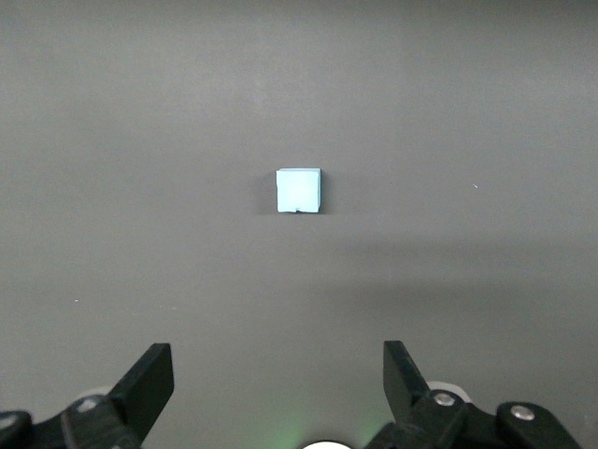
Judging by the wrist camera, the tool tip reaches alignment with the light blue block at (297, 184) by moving up.
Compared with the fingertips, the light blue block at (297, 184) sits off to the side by 0.003 metres to the right.
